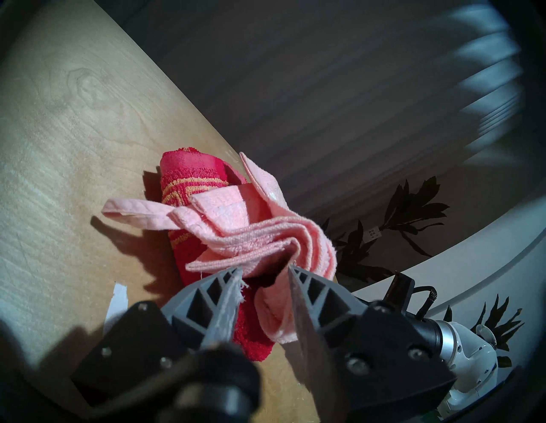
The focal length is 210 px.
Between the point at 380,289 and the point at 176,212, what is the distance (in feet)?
3.502

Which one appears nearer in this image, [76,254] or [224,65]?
[76,254]

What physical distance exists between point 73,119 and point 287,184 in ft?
3.822

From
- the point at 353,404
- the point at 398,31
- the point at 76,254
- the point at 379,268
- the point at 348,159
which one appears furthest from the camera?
the point at 379,268

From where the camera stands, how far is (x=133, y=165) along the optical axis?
0.556ft

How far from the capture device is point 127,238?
136mm

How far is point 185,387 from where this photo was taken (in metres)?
0.045

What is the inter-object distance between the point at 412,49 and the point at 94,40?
120.0 centimetres

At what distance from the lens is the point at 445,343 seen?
0.616ft

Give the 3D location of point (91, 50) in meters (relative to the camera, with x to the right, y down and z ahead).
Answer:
(-0.192, -0.173, 0.164)

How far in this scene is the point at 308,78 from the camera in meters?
0.847

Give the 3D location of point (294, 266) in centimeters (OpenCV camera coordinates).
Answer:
(1.4, 3.2, 11.5)

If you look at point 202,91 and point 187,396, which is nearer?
point 187,396

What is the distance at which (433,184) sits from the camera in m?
1.168

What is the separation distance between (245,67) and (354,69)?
47.7cm

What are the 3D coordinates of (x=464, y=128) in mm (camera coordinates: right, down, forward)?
(1343, -568, 1173)

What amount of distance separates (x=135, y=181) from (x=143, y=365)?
0.155 m

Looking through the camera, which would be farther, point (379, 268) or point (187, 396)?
point (379, 268)

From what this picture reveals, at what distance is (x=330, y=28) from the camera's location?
0.706 metres

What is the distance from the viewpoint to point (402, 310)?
0.201 meters

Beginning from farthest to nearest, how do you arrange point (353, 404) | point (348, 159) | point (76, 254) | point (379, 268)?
1. point (379, 268)
2. point (348, 159)
3. point (76, 254)
4. point (353, 404)

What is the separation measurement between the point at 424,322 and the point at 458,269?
2.900ft

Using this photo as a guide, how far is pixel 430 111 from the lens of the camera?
3.427 feet
